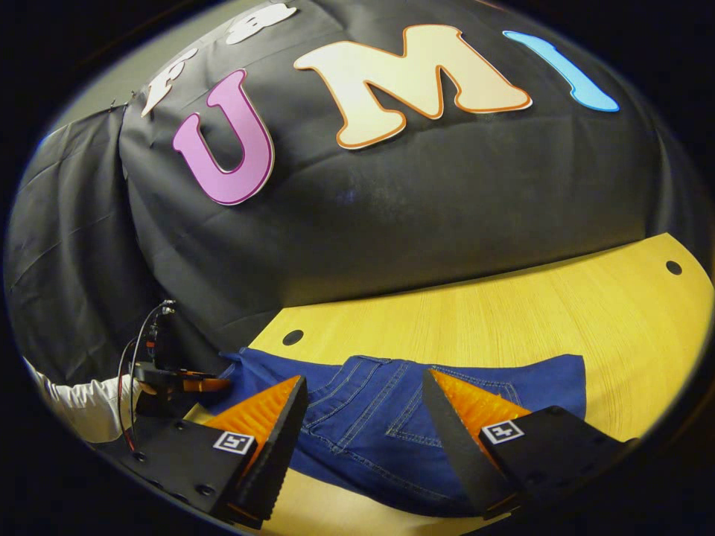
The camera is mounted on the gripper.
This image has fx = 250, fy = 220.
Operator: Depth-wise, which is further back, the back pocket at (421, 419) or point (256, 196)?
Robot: Point (256, 196).
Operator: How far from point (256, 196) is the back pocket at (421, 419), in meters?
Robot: 0.501m.
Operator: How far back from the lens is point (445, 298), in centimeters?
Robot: 43.2cm.
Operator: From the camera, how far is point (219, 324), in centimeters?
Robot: 71.3cm.
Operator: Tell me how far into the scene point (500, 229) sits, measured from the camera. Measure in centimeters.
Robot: 36.4cm.
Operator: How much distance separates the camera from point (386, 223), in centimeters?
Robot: 41.1cm.
